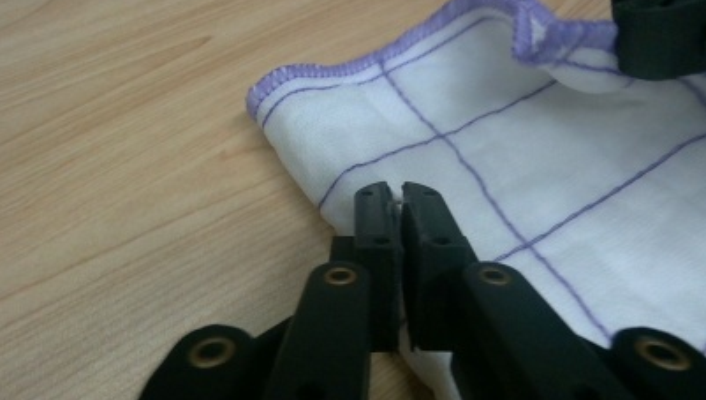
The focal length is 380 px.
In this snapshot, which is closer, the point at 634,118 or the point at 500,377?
the point at 500,377

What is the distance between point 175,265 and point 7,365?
4.5cm

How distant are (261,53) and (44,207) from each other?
0.307 feet

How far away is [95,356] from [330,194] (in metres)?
0.07

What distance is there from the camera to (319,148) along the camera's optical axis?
0.347 feet

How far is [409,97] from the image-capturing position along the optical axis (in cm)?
14.5

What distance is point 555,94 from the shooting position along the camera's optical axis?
14.2 cm

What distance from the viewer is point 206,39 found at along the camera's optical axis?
0.16m

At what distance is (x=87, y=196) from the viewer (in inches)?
4.86

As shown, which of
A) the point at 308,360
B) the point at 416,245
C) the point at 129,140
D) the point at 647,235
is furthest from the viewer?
the point at 129,140

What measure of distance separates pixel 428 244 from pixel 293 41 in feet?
0.40

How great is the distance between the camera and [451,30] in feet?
0.53

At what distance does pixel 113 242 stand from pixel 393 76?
0.11m

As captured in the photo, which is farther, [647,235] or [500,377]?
[647,235]

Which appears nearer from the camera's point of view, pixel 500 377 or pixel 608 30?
pixel 500 377

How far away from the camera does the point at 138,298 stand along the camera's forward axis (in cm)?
10.8

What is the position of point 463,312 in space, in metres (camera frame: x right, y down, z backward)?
(0.019, 0.020, -0.066)

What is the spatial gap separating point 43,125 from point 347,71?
111mm

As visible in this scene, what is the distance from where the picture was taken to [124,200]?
0.404ft

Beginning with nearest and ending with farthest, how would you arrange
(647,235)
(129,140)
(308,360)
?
(308,360) < (647,235) < (129,140)

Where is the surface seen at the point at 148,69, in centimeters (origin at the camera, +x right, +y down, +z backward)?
(-8.0, -5.1, -15.1)

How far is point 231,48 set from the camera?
0.519 feet

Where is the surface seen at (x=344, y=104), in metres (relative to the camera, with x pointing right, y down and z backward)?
(-0.003, -0.030, -0.122)
